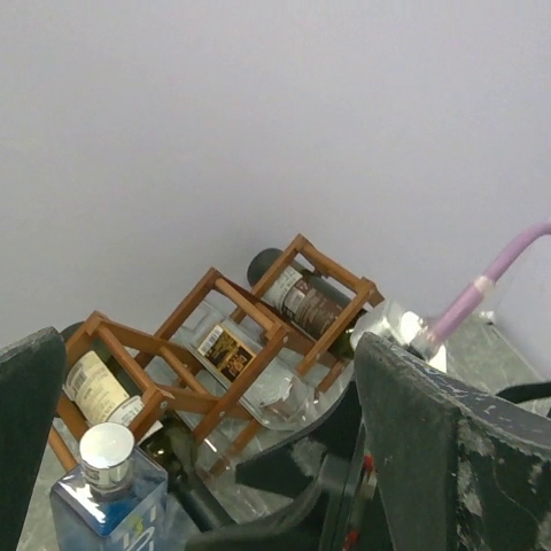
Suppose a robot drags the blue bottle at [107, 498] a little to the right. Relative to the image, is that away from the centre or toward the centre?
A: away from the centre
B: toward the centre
B
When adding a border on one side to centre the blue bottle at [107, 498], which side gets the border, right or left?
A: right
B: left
B
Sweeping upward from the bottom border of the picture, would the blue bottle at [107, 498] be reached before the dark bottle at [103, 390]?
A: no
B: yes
B
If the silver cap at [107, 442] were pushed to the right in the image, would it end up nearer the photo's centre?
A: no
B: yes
B
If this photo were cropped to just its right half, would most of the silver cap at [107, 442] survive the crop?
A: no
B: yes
A
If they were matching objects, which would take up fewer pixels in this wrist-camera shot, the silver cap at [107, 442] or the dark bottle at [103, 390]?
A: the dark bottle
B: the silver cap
A
